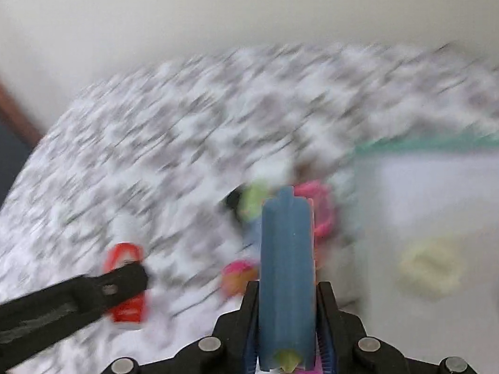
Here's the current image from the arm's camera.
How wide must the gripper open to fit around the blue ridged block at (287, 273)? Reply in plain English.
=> A grasp on the blue ridged block at (287, 273) requires a jaw opening of about 2.0 centimetres.
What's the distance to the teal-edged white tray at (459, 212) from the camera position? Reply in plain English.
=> Seen from the camera, the teal-edged white tray at (459, 212) lies at a depth of 25.5 centimetres.
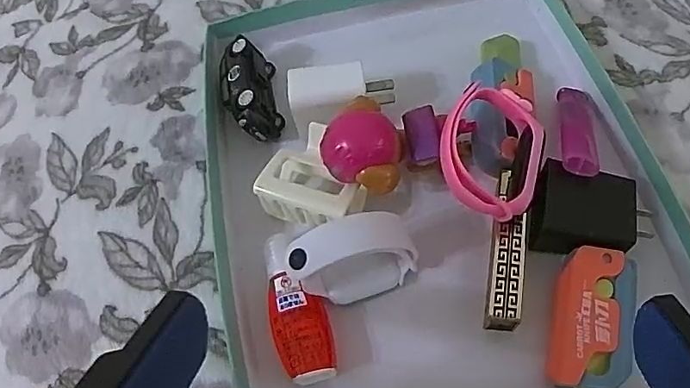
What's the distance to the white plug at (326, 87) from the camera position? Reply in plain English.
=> Seen from the camera, the white plug at (326, 87) lies at a depth of 27.9 centimetres.
